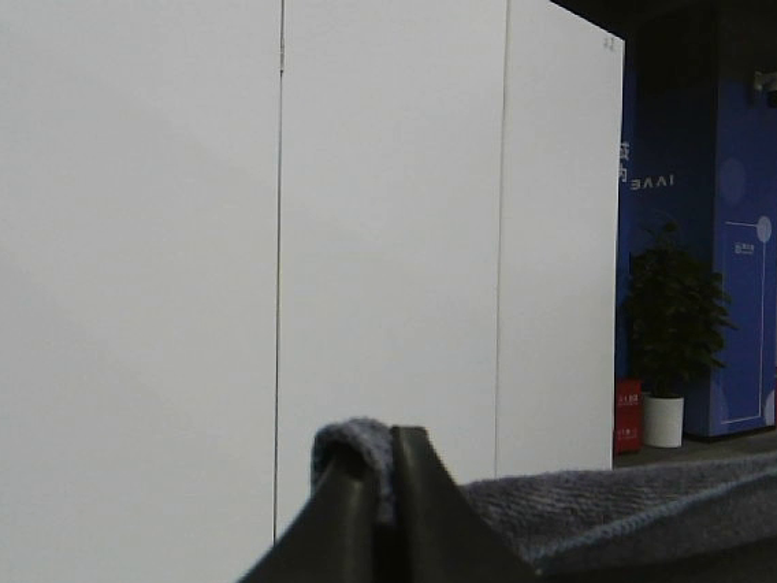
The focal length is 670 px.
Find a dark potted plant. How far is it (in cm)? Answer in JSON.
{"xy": [677, 300], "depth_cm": 574.2}
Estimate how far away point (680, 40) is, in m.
6.34
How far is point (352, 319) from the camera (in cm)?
103.0
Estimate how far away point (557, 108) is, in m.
1.34
